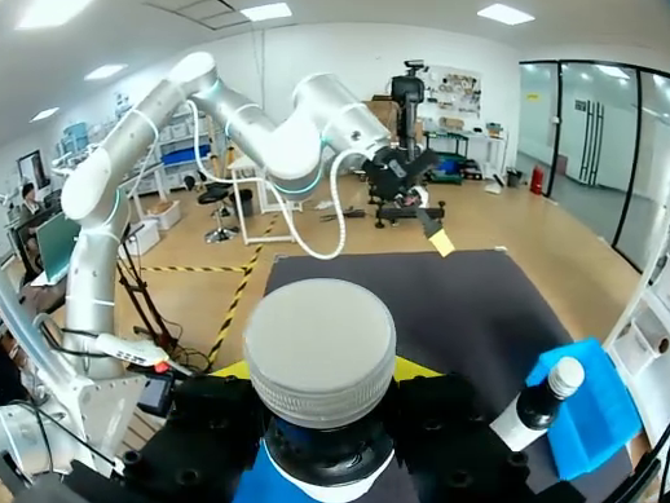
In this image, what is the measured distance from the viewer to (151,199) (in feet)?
11.56

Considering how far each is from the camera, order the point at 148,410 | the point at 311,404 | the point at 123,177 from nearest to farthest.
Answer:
the point at 311,404, the point at 123,177, the point at 148,410

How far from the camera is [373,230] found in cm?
251.9

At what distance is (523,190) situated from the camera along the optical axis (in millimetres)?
3491

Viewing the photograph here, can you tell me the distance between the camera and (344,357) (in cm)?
6.6

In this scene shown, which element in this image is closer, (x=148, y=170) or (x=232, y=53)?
(x=148, y=170)

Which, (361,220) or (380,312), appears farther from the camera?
(361,220)

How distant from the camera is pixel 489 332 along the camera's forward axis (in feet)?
1.55

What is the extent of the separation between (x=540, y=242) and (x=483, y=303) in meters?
2.45

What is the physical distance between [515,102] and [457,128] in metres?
1.37

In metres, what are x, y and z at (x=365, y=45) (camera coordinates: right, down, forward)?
(0.436, -3.043, 3.185)

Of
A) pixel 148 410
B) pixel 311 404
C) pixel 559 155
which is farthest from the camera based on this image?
pixel 559 155

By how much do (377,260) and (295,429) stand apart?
64.9cm

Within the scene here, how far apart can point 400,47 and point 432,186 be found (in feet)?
7.36

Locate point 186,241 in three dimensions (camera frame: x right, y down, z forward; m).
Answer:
(-1.458, -0.108, 2.421)

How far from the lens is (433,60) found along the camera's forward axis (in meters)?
3.26

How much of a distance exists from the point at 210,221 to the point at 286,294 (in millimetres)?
3034

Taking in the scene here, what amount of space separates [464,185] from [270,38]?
365.5 centimetres

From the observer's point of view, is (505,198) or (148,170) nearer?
(148,170)

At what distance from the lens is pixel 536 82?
292.4 centimetres

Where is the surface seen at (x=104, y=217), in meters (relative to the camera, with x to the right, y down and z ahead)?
(-0.468, -0.071, 0.405)

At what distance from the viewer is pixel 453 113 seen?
12.166 feet

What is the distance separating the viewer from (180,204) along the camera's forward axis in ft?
10.85
